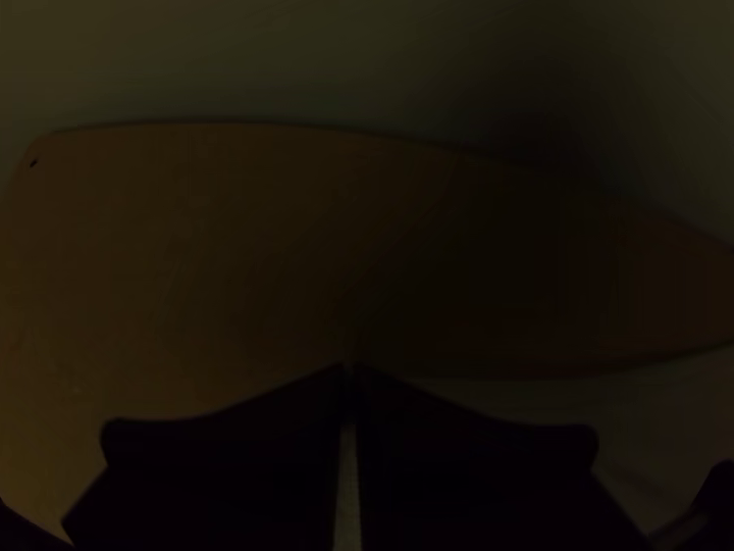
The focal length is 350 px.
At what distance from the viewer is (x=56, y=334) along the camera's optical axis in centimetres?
11.2

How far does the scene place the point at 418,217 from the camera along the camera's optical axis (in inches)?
6.19

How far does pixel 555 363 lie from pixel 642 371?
0.07 m

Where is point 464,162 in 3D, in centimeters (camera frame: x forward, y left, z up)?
(17.5, -5.2, 6.0)

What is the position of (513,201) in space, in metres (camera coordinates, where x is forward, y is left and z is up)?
(0.169, -0.076, 0.038)

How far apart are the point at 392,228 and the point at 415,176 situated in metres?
0.03

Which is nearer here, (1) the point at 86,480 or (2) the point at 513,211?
(1) the point at 86,480

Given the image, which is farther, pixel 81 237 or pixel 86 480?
pixel 81 237

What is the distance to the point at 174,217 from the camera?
0.468 feet

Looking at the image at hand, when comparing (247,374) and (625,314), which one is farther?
(625,314)

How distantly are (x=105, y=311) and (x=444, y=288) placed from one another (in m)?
0.14

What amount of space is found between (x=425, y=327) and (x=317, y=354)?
0.133ft

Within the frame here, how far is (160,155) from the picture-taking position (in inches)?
6.15

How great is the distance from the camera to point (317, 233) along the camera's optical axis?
0.15 m

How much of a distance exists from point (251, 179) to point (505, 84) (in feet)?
0.47

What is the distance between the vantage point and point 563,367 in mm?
128

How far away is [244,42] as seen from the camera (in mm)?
146

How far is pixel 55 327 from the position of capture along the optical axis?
0.372 feet

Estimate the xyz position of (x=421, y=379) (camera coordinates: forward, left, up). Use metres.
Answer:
(0.117, -0.019, -0.035)

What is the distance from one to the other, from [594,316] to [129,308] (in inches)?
8.44

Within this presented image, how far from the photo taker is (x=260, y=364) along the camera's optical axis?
0.12m
